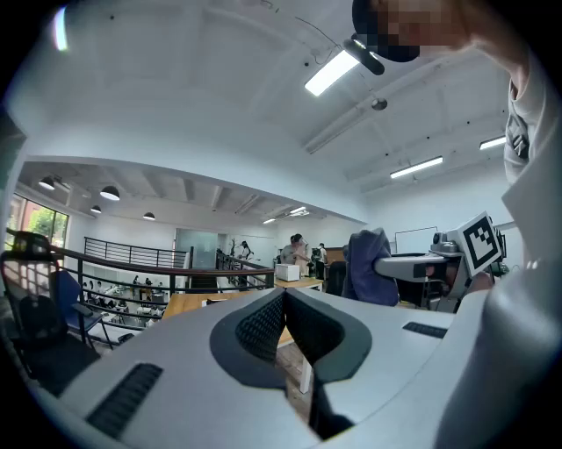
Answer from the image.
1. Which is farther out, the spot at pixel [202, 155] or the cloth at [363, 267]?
spot at pixel [202, 155]
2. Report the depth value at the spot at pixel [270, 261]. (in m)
6.28
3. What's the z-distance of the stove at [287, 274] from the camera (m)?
2.10
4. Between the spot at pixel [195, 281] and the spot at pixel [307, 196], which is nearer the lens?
spot at pixel [307, 196]
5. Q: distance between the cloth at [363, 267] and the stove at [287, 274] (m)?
2.07
